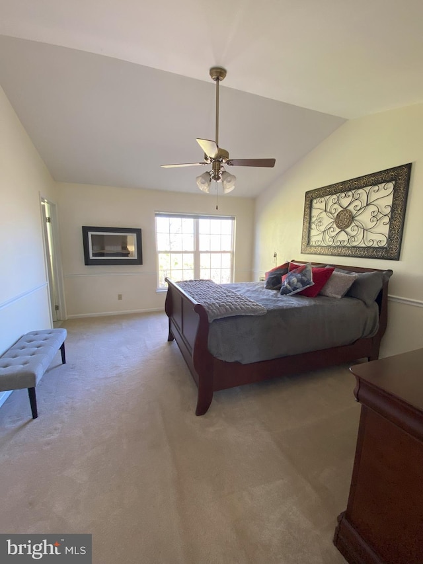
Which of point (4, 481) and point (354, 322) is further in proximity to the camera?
point (354, 322)

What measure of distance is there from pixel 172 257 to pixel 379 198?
3572mm

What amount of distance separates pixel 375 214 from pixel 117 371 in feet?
11.5

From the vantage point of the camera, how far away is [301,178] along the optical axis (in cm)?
382

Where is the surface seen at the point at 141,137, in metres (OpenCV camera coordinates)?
(-0.93, -1.91, 3.09)

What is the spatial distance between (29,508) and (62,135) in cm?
366

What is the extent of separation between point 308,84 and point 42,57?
2389 millimetres

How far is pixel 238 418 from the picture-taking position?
1.89 m

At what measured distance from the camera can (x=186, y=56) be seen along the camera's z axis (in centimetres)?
188

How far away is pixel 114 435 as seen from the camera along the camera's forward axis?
67.4 inches

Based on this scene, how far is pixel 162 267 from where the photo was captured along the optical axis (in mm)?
4875

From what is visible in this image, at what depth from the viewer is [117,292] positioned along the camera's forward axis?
14.9 ft

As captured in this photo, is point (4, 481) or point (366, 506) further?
point (4, 481)

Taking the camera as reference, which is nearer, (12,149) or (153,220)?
(12,149)

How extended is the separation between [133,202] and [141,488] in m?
4.20

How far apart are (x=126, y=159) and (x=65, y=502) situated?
3.81 meters

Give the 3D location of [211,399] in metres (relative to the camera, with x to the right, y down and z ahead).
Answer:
(0.00, 1.01, 1.99)

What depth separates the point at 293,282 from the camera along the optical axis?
2.87 metres

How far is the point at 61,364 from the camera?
269 centimetres

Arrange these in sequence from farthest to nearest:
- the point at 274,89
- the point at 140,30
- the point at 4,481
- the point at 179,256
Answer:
1. the point at 179,256
2. the point at 274,89
3. the point at 140,30
4. the point at 4,481

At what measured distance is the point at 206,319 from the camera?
182 cm

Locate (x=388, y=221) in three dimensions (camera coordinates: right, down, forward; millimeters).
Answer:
(2016, -686, 2654)

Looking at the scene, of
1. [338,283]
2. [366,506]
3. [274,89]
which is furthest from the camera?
[338,283]
